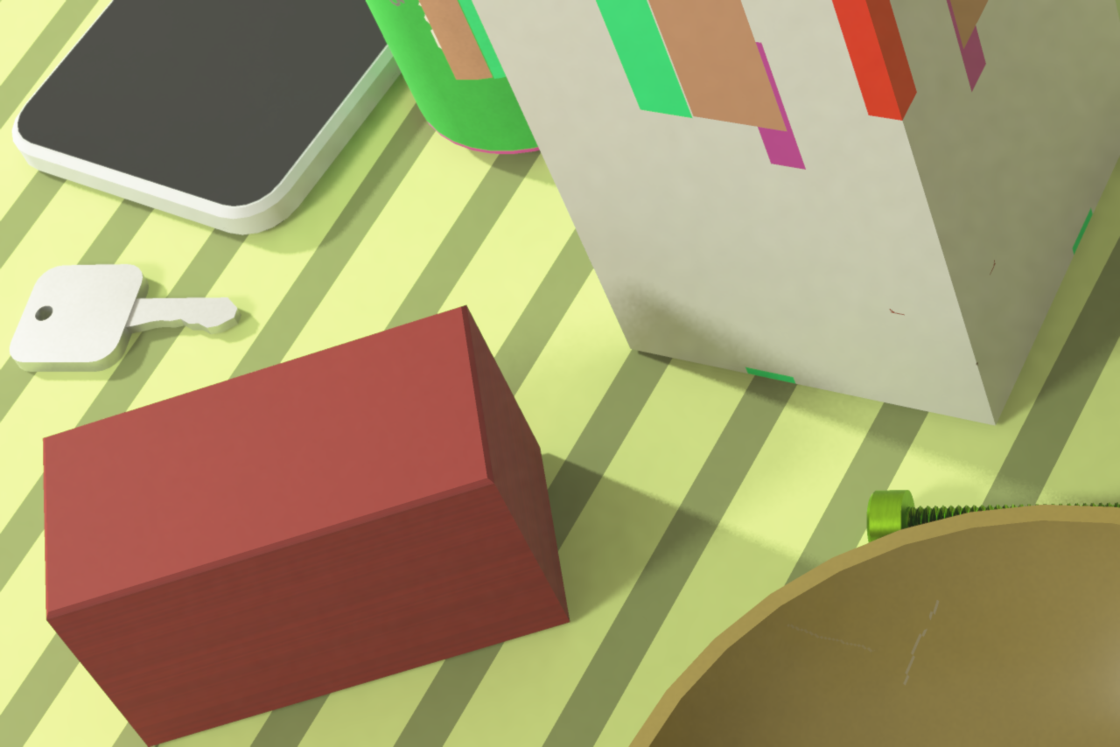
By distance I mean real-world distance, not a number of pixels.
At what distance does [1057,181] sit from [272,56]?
0.596 feet

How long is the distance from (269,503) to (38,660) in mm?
78

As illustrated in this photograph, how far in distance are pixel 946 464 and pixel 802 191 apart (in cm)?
6.1

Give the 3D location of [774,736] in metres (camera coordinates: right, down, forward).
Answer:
(0.034, 0.057, 0.441)

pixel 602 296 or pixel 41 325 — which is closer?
pixel 602 296

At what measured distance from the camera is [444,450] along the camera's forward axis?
0.461m

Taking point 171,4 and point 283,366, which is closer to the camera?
point 283,366

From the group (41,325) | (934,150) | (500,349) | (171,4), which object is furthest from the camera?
(171,4)

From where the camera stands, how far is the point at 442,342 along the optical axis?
0.476 metres

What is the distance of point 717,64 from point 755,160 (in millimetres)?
23

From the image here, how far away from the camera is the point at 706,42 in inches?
17.02

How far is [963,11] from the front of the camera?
1.439 ft

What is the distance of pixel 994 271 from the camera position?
47.1cm

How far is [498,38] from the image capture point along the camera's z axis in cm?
45.7

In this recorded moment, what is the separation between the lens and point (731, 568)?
1.588 feet

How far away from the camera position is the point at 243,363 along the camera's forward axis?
549mm

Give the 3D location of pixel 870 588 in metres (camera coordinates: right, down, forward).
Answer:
(0.049, 0.034, 0.442)

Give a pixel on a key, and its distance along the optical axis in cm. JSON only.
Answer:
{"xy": [101, 317], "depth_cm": 56.4}
